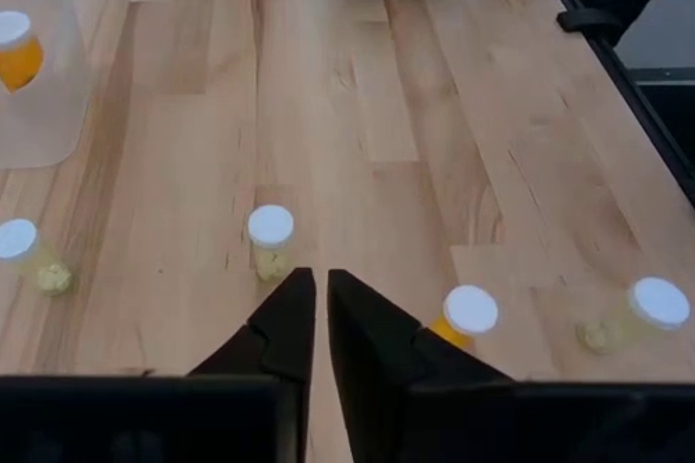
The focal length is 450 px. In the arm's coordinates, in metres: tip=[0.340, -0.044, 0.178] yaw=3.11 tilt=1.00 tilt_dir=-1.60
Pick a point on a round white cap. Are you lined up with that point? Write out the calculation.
Round white cap: pixel (471, 304)
Going straight down, the gripper lands at: (309, 448)
Offset right in the image ~ 0.085 m
Offset up in the image ~ 0.056 m
Image right, in the arm's axes = (cos(yaw), sin(yaw)) = (cos(3.11), sin(3.11)) = (-1.000, 0.032)
Image up, in the arm's axes = (-sin(yaw), cos(yaw)) = (-0.032, -1.000)
Move = offset right * image right + offset up * image up = 0.085 * (-1.000, 0.032) + 0.056 * (-0.032, -1.000) = (-0.087, -0.053) m
Goal = tip + move = (0.340, -0.044) + (-0.087, -0.053) = (0.253, -0.097) m
Length of the move = sqrt((-0.087)**2 + (-0.053)**2) = 0.102 m
Lined up (within 0.02 m)? 0.102 >= 0.02, so no
